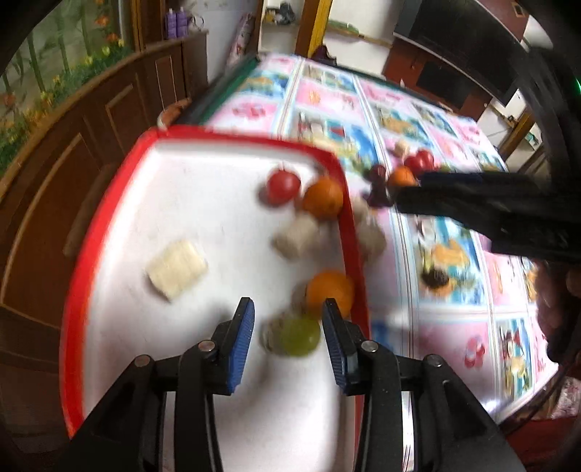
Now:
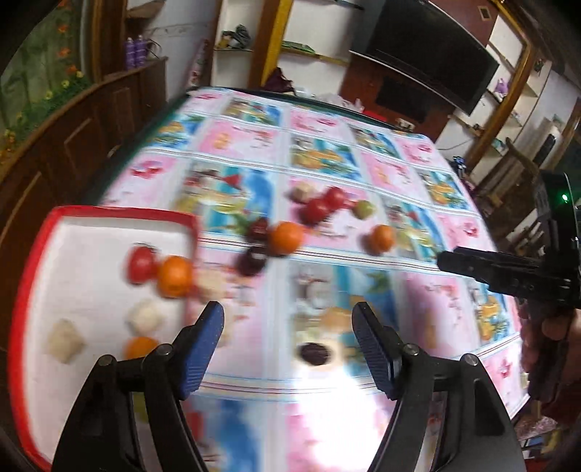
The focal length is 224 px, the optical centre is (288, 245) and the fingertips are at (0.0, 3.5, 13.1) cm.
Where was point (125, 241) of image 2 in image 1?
[248, 168]
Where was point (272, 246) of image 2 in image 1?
[393, 186]
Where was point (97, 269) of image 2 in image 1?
[217, 192]
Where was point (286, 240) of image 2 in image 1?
[406, 181]
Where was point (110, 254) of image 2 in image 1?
[231, 179]
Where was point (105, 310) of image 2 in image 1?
[238, 231]
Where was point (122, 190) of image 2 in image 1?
[229, 125]
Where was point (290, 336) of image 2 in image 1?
[416, 261]
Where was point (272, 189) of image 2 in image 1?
[373, 143]
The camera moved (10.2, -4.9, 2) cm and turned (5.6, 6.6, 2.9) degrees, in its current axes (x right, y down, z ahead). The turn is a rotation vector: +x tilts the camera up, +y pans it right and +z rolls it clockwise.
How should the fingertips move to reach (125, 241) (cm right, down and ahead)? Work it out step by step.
Match in image 1: (248, 168)
Lens distortion: too large to triangulate
Depth ≈ 18.8 cm
Right of the camera ≈ -16.9 cm
Down from the camera ≈ -0.5 cm
Offset = (right, down, depth) − fingertips = (-16.9, -0.5, 18.8) − (0.0, 3.5, 13.1) = (-16.9, -4.0, 5.7) cm
Would closing now pinch that exact spot? no
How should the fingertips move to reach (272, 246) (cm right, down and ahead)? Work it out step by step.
Match in image 1: (393, 186)
Lens distortion: too large to triangulate
Depth ≈ 21.9 cm
Right of the camera = (x − centre x) × depth ÷ focal length = (272 − 288) × 21.9 ÷ 224 = -1.6 cm
Down from the camera = (y − centre y) × depth ÷ focal length = (246 − 245) × 21.9 ÷ 224 = 0.1 cm
Offset = (right, down, depth) − fingertips = (-1.6, 0.1, 21.9) − (0.0, 3.5, 13.1) = (-1.6, -3.4, 8.8) cm
Would closing now pinch that exact spot? no
